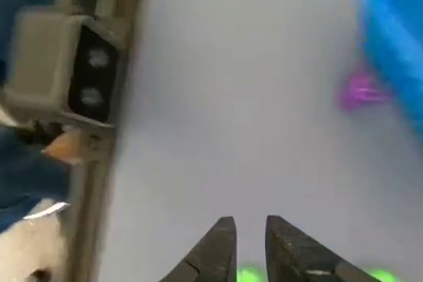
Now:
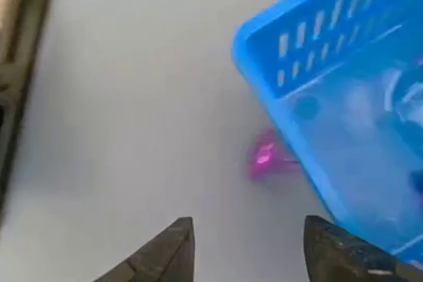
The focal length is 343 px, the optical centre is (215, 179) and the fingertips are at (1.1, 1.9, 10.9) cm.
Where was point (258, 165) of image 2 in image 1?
[350, 99]
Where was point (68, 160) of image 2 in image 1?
[173, 102]
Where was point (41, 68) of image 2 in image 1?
[148, 21]
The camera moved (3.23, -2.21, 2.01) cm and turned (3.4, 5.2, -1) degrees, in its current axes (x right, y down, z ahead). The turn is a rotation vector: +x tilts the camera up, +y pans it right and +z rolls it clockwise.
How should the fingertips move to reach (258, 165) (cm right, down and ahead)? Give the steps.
Same point in image 1: (350, 99)
Lens distortion: small
Without the rotation = (350, 99) rotated by (-3.4, -5.2, 1) degrees = (315, 124)
Disparity in x = 315 − 258 = 57 px
Pixels from centre = 315 − 215 = 100 px
Depth = (focal length × move right − pixels from centre × move ahead) / disparity = (343 × 3.23 − 100 × 2.01) / 57 = (1107.89 − 201) / 57 = 906.89 / 57 = 15.9 cm
Right of the camera = (x − centre x) × depth / focal length = (258 − 215) × 15.9 / 343 = 2.0 cm
Down from the camera = (y − centre y) × depth / focal length = (165 − 179) × 15.9 / 343 = -0.6 cm
Offset = (right, down, depth) − fingertips = (2.0, -0.6, 15.9) − (1.1, 1.9, 10.9) = (0.9, -2.5, 5.0) cm
Between the fingers? no
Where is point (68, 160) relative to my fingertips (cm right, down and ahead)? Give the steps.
Same point in image 1: (173, 102)
Lens distortion: small
Without the rotation = (173, 102) rotated by (-3.4, -5.2, 1) degrees = (143, 121)
Disparity in x = 143 − 68 = 75 px
Pixels from centre = 143 − 215 = -72 px
Depth = (focal length × move right − pixels from centre × move ahead) / disparity = (343 × 3.23 − (-72) × 2.01) / 75 = (1107.89 − (-144.72)) / 75 = 1252.61 / 75 = 16.7 cm
Right of the camera = (x − centre x) × depth / focal length = (68 − 215) × 16.7 / 343 = -7.2 cm
Down from the camera = (y − centre y) × depth / focal length = (160 − 179) × 16.7 / 343 = -0.9 cm
Offset = (right, down, depth) − fingertips = (-7.2, -0.9, 16.7) − (1.1, 1.9, 10.9) = (-8.3, -2.8, 5.8) cm
Between the fingers? no
